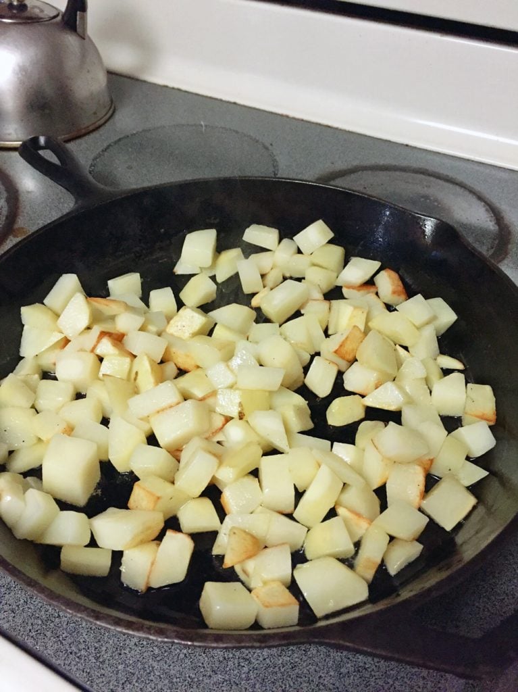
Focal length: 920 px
Q1. how long is the thing, the diced potato cube @ (125, 527)
[millimetres] Roughly is fine.
A1. 37

Q2. From where this photo was taken, how far away is the skillet handle @ (428, 643), in millimetres? Roughly is fine.
A2. 395

Q3. The diced potato cube @ (125, 527) is how far from the skillet handle @ (428, 643), in millimetres? Roughly is fine.
A3. 166

